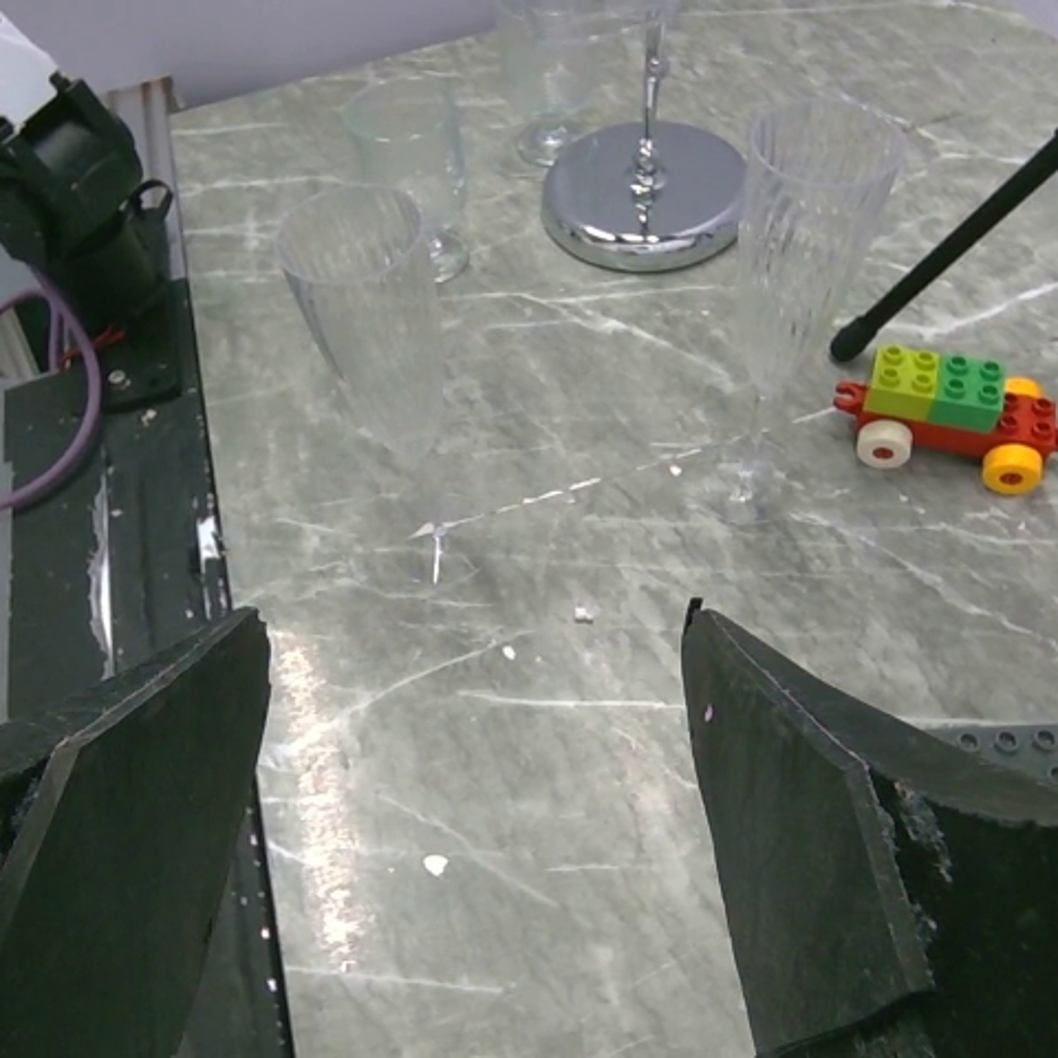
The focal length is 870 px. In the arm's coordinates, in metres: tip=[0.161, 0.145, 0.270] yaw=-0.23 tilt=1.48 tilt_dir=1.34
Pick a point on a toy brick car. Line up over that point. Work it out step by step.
Toy brick car: at (924, 397)
Spot straight below the gripper: (550, 923)
Gap right in the picture ≈ 0.201 m
Gap up in the picture ≈ 0.236 m
Picture right, in the arm's axes = (cos(yaw), sin(yaw)) = (cos(-0.23), sin(-0.23)) = (0.974, -0.228)
Picture up, in the arm's axes = (-sin(yaw), cos(yaw)) = (0.228, 0.974)
Move = gap right * picture right + gap up * picture up = 0.201 * (0.974, -0.228) + 0.236 * (0.228, 0.974) = (0.250, 0.184) m
Target = tip + move = (0.161, 0.145) + (0.250, 0.184) = (0.411, 0.329) m
Length of the move = sqrt(0.250^2 + 0.184^2) = 0.310 m
Lined up already (within 0.02 m)? 0.310 >= 0.02, so no
